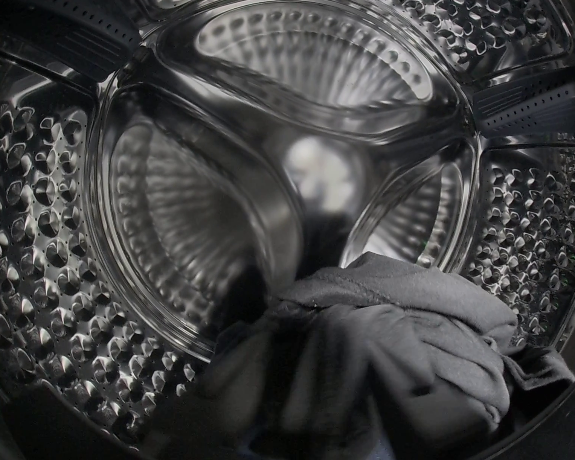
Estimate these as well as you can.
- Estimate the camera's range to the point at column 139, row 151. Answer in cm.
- 17 centimetres.
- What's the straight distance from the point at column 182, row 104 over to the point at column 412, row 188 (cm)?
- 26 centimetres.
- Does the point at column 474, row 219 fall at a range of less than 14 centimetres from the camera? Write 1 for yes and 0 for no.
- 0
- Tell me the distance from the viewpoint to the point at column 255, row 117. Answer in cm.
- 16 centimetres.
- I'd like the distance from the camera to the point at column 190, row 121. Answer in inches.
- 6 inches.
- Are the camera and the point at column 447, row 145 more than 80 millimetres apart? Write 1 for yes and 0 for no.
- 1
